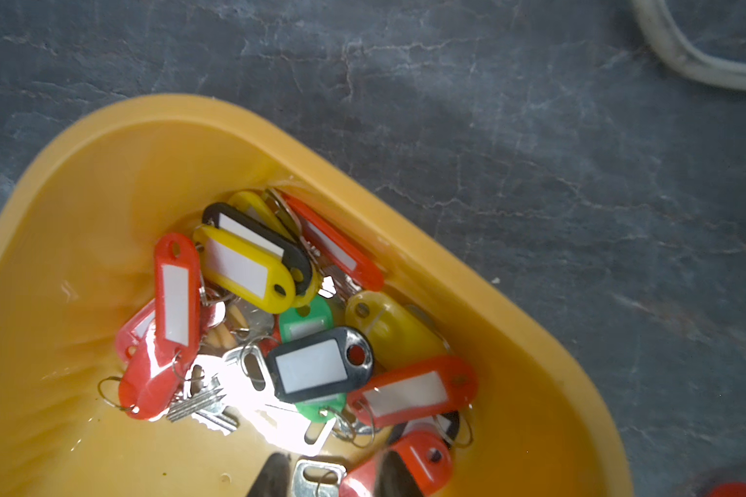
(1) How far in the gripper's pointing direction does the red key tag at (175, 252) lie beyond the fingertips?
Solution: About 5 centimeters
(2) The gripper needs to line up with the red key tag at (175, 252); what side-to-side move does that take?
Solution: Left by 6 centimeters
(3) To get the red key tag at (175, 252) straight ahead of the gripper, up or down in its camera view?
Solution: Up
(4) In which direction and by how much should the end effector translate sideways to align with the red-tagged key at (429, 388)?
Solution: Right by 3 centimeters
